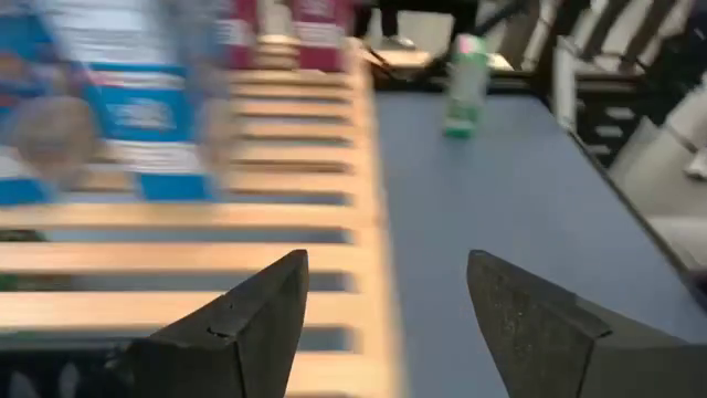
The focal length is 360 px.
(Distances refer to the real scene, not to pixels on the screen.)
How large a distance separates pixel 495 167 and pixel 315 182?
14.30 inches

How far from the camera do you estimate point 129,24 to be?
0.415 feet

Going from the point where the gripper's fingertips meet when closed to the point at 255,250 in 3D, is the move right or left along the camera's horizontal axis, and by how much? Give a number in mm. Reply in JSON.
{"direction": "left", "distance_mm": 57}

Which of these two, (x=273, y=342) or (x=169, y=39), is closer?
(x=273, y=342)

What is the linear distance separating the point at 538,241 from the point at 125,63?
40.8 centimetres

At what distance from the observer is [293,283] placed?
0.09m

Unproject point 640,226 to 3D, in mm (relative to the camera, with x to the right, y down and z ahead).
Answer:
(342, 29, 427)

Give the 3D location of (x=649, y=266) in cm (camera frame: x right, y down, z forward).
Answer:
(31.6, 7.0, 38.3)

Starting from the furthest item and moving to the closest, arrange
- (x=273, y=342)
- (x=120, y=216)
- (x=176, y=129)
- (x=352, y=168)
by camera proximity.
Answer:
1. (x=352, y=168)
2. (x=120, y=216)
3. (x=176, y=129)
4. (x=273, y=342)

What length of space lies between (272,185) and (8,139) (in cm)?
11.6

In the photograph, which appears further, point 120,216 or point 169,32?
point 120,216

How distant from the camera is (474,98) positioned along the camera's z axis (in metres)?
0.49

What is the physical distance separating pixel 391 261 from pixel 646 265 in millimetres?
278

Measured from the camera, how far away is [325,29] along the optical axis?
0.28 m

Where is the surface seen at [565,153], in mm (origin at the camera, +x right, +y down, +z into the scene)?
(309, -73, 526)

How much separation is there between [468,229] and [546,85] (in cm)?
37.5

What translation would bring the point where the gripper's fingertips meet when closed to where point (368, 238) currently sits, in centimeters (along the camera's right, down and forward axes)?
(-0.4, -0.1, 7.1)

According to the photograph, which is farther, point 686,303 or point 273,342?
point 686,303

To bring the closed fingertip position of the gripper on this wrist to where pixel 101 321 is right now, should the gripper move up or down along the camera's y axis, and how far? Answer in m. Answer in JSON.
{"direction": "down", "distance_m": 0.027}

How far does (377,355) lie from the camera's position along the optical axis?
137mm

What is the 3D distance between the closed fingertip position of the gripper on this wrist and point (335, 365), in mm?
50

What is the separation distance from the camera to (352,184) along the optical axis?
20.8 cm

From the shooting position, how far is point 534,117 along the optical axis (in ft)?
1.94

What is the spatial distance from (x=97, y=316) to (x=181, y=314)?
0.108ft

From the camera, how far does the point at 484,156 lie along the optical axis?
0.51m

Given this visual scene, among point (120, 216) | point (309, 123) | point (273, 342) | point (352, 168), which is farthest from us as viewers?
point (309, 123)

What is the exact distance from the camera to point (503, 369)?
0.280ft
